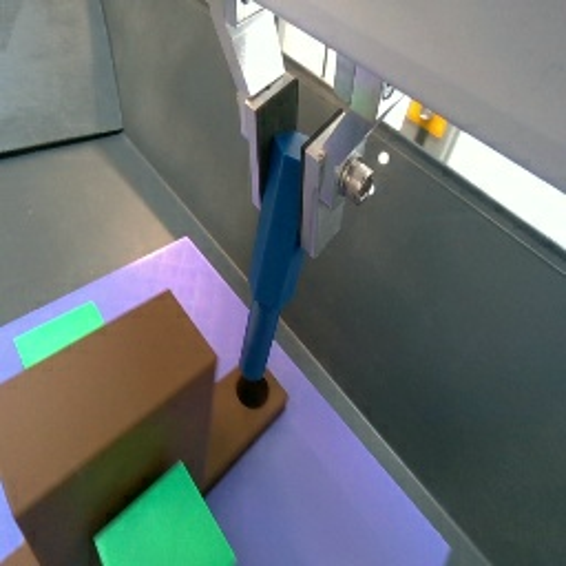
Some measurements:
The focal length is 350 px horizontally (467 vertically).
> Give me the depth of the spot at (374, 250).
261 millimeters, roughly.
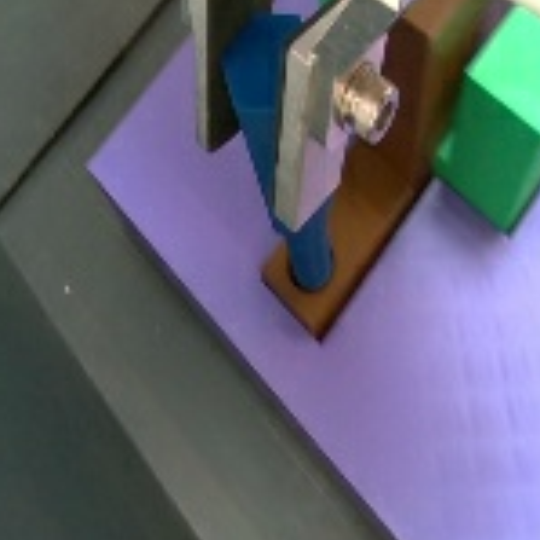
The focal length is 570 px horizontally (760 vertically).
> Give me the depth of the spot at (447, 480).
210 millimeters, roughly.
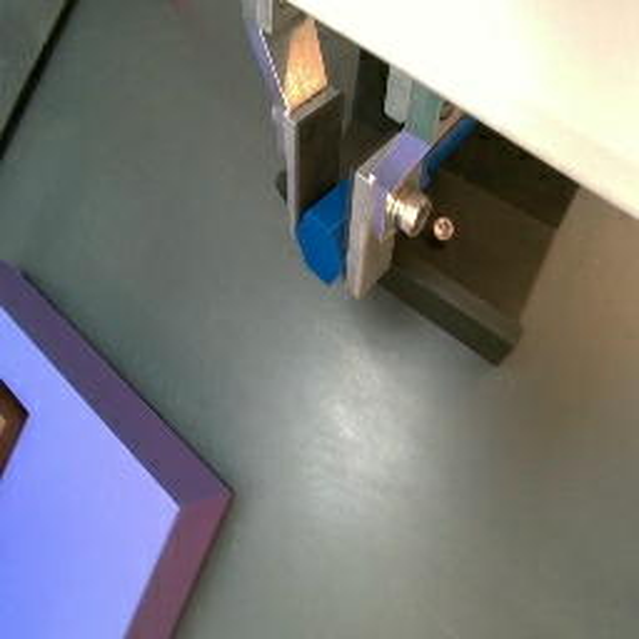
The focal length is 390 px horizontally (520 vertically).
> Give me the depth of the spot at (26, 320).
230 millimeters, roughly.
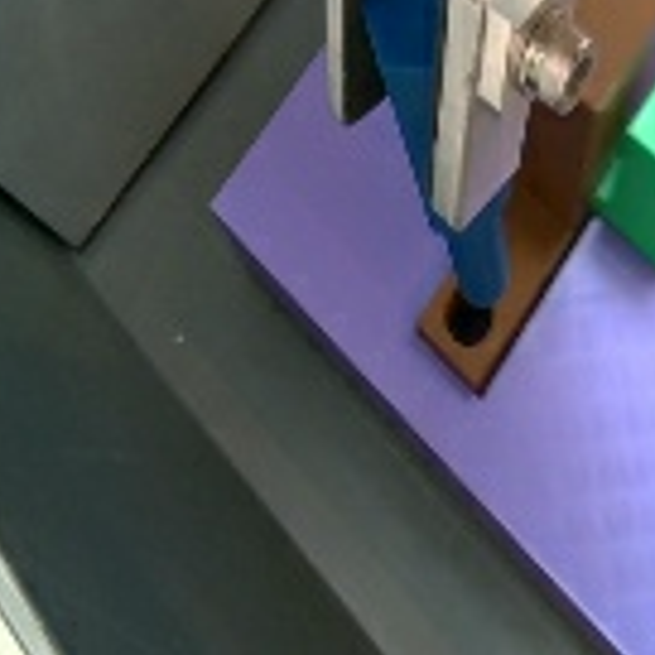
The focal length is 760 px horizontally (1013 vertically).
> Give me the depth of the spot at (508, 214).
296 millimeters, roughly.
